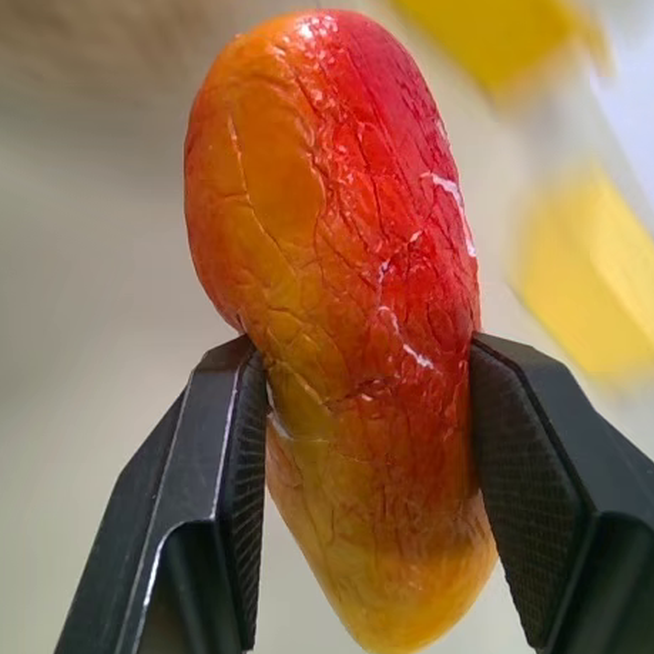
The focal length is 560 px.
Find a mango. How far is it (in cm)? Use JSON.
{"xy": [338, 314], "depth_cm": 7.7}
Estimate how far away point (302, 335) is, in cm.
7.8
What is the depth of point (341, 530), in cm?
8.5
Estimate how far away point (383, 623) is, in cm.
9.0
